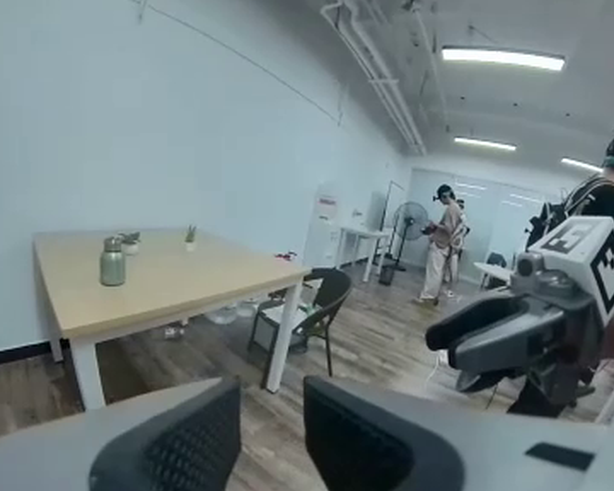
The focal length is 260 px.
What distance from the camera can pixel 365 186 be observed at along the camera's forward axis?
15.432 ft

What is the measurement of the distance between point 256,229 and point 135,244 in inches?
62.13

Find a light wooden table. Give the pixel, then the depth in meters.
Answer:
[193, 282], 0.824 meters

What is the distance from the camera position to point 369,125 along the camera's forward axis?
4.305 m

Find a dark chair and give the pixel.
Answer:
(319, 302)

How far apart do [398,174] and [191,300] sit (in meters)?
6.611

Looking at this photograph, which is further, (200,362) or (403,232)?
(403,232)

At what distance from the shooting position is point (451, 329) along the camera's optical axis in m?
0.242

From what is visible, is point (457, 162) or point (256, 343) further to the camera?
point (457, 162)

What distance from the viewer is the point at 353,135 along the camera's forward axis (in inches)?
152.13

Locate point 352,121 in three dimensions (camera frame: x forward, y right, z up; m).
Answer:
(3.719, 0.716, 1.879)

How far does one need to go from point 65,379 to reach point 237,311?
1501 mm

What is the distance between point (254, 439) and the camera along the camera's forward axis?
3.512ft

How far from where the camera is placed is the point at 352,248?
4892 millimetres

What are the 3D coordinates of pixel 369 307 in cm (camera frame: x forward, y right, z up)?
(311.6, 77.2, -76.3)

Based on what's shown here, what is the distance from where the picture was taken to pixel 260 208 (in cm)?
247.5

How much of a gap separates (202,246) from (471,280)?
20.954 feet

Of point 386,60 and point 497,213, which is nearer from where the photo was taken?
point 386,60

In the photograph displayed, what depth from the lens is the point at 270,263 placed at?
125.4 centimetres

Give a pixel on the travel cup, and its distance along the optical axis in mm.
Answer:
[111, 263], 620 mm
